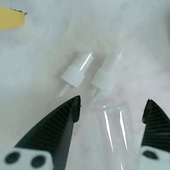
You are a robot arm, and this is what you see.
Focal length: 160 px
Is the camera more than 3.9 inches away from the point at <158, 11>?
yes
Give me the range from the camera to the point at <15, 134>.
7.6 inches
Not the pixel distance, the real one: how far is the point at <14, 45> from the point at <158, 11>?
7.1 inches
